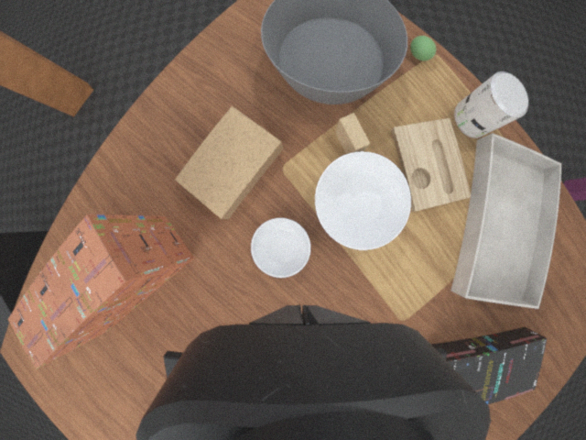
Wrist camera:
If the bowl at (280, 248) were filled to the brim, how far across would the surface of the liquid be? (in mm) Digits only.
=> 78
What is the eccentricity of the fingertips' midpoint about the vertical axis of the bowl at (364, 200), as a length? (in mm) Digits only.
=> 109
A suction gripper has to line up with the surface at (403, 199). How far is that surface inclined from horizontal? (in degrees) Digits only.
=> 67
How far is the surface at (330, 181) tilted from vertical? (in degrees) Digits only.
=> 33
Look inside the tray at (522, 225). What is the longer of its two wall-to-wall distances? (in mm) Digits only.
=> 238
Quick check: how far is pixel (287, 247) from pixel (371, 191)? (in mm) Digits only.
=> 144
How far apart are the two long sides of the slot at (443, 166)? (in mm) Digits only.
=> 19
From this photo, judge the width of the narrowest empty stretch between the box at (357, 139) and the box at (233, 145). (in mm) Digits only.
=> 79
